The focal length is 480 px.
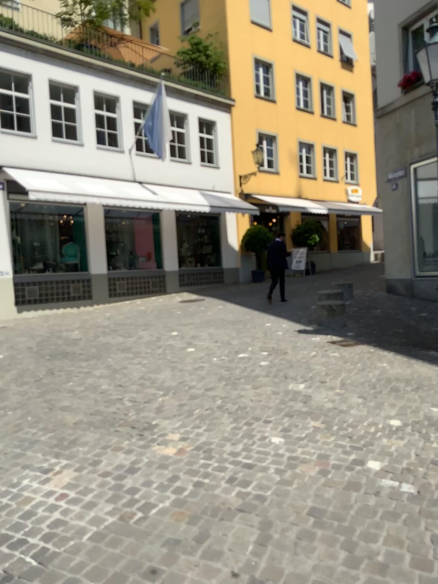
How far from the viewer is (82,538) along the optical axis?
8.11ft

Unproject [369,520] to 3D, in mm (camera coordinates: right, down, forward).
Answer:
(781, 1199, 2498)

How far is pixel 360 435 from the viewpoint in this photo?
3.50 m

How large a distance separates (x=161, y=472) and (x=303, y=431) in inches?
44.7

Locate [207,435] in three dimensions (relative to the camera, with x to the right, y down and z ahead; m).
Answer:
(-0.09, 1.12, 3.67)

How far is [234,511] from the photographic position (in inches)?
104

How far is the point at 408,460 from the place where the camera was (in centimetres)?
310

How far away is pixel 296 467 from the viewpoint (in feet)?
10.1

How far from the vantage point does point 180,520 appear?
2.57 meters

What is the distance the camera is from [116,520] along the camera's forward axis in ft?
8.56

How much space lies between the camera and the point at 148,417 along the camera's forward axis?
413 centimetres

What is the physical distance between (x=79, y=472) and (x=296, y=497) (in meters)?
1.43

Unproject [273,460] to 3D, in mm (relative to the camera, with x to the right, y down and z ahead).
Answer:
(359, 1136, 3188)

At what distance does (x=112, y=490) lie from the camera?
292 centimetres
